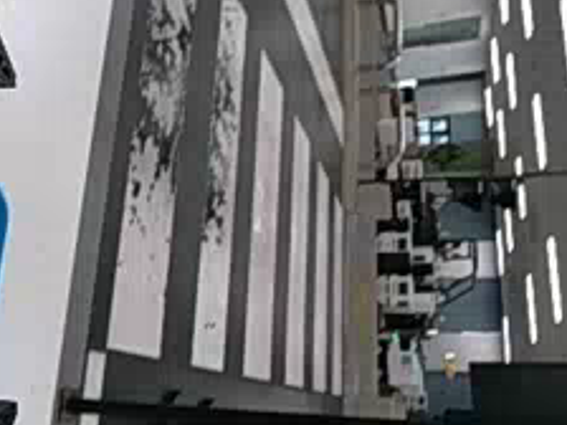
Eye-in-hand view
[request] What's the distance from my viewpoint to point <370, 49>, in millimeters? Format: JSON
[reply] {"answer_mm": 8269}
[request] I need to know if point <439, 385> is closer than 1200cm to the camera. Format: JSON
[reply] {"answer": true}
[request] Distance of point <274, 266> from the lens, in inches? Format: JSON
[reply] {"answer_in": 154.8}
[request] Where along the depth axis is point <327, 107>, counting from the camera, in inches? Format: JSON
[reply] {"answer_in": 246.5}
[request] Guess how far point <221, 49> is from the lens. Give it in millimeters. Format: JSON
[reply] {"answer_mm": 3186}
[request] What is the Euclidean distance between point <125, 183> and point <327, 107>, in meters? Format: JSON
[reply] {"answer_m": 4.466}
